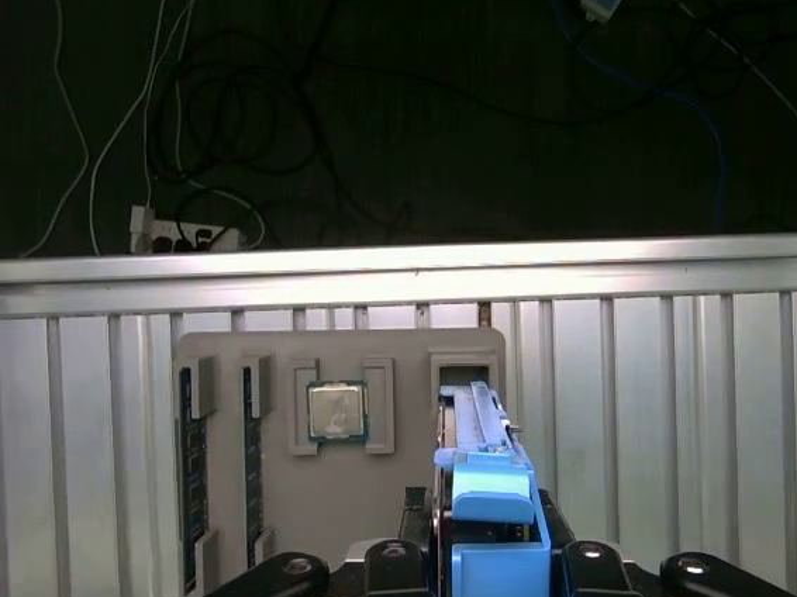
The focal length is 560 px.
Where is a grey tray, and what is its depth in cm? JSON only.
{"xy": [340, 501], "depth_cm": 35.5}
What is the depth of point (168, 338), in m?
0.36
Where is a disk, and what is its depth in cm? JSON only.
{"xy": [489, 510], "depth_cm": 12.5}
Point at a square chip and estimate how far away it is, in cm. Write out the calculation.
Position in the image: (340, 413)
Edge pixels: (307, 411), (366, 411)
Size in the image = 366 - 307 = 59 px
Physical size: about 3.6 cm
Depth = focal length * physical size / size in the image = 560 * 3.6 / 59 = 34.2 cm
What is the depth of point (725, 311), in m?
0.37
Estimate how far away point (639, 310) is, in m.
0.36
